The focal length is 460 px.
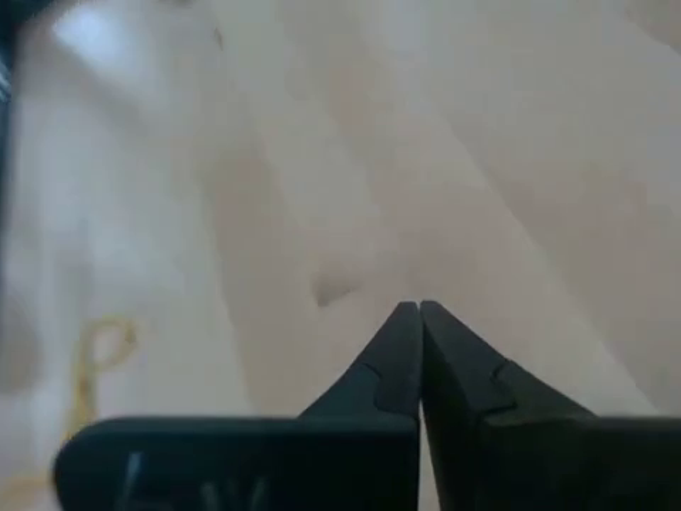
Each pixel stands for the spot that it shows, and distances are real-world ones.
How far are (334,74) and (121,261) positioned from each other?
0.177 meters

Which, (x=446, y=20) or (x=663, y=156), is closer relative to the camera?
(x=663, y=156)

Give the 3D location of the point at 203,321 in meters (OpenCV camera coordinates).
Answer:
(-0.071, 0.034, 0.245)

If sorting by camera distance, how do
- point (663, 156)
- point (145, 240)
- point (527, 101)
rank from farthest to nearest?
point (145, 240) → point (527, 101) → point (663, 156)

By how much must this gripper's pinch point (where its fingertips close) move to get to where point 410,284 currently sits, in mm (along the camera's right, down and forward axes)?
(13, -6, 89)

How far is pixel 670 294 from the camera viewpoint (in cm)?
14.9

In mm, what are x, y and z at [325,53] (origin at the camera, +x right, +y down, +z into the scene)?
(-9, -127, 291)

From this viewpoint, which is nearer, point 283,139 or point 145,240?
point 283,139

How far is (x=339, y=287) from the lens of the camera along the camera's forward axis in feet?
0.703

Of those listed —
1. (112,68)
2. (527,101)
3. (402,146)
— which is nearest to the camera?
(527,101)

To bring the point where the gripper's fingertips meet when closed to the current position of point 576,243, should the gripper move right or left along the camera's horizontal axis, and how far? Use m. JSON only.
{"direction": "right", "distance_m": 0.073}

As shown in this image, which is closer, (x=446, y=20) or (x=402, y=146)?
(x=402, y=146)

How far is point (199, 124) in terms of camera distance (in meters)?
0.323

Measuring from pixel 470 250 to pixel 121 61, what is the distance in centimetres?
38.0

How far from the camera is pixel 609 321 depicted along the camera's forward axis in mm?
155

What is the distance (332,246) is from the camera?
8.89 inches

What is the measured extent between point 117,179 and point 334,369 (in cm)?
23.8

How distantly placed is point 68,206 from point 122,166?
54mm

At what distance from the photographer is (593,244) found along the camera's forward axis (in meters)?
0.168

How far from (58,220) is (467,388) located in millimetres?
372

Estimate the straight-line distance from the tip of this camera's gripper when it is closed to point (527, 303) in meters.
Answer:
0.082

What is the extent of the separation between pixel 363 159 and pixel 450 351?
17.5 centimetres

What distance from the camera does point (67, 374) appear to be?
10.95 inches

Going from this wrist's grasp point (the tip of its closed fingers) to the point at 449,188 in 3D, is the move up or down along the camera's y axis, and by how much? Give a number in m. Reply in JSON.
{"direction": "up", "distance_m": 0.050}

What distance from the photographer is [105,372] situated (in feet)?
0.864

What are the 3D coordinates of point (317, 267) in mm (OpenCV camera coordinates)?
(-11, 6, 225)

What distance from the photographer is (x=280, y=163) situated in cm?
26.8
